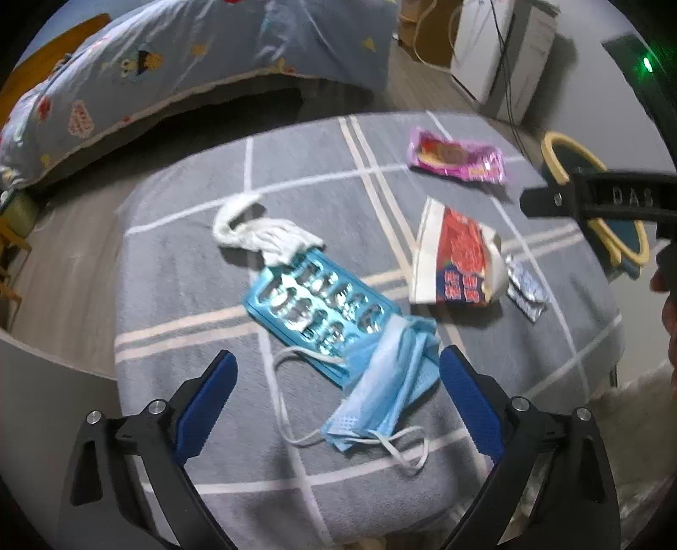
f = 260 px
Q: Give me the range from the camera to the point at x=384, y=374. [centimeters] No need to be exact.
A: About 13 centimeters.
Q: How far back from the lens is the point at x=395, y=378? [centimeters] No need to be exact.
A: 13 centimeters from the camera.
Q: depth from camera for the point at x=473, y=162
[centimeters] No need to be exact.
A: 23 centimeters.
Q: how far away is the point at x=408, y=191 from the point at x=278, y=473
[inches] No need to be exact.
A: Roughly 10 inches in a straight line.
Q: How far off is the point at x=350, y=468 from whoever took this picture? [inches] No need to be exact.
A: 5 inches, roughly.
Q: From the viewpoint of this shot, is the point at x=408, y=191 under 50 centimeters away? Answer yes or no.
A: Yes
